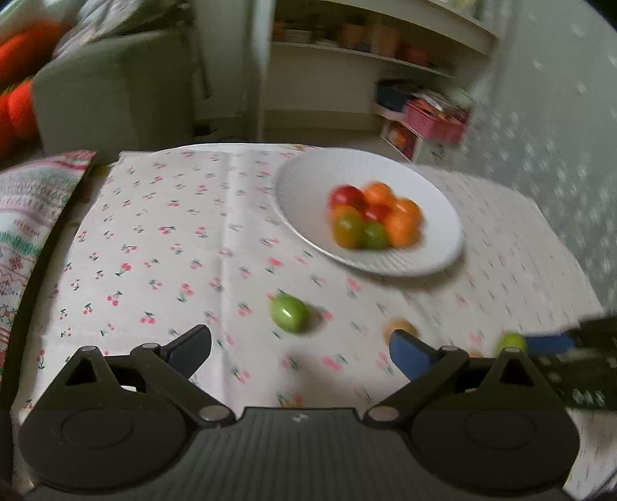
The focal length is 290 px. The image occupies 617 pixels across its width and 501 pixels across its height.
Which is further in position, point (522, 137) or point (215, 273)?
point (522, 137)

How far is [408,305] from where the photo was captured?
0.26 metres

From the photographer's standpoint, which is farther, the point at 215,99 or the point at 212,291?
the point at 215,99

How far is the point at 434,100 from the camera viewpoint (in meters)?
0.98

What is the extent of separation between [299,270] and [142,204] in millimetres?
212

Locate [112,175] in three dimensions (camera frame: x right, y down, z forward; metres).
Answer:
(-0.269, -0.126, 0.335)

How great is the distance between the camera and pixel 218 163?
0.38 meters

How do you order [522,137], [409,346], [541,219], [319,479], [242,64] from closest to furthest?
[319,479] < [409,346] < [541,219] < [522,137] < [242,64]

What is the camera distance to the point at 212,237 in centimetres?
28.8

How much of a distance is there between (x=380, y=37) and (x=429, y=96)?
328 mm

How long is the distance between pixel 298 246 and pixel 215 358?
5.44 inches

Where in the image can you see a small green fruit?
(289,313)

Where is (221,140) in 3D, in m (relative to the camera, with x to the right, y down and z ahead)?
(-0.330, -0.525, 1.112)

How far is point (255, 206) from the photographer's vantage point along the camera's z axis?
0.32m

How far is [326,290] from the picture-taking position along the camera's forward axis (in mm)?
259

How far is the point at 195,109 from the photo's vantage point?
1046 millimetres

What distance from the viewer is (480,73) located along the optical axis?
859 mm

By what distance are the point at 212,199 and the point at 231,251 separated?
0.09m
